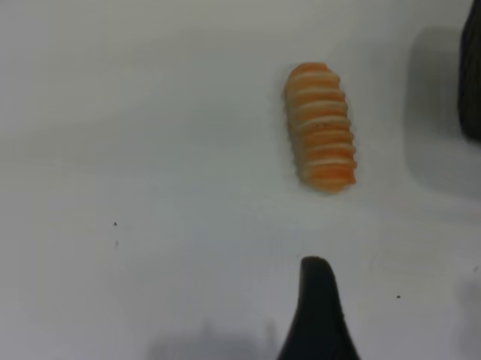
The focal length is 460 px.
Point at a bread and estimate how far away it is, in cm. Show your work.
Position in the image: (319, 124)
Opposite edges: (307, 62), (332, 192)
Size in the image = √((332 - 307)² + (192 - 62)²) = 132 px
Physical size ≈ 14.9 cm
Distance = focal length × physical size / size in the image = 460 × 14.9 / 132 = 51.9 cm
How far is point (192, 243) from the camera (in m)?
0.472
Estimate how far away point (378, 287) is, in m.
0.464
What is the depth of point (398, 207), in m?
0.494
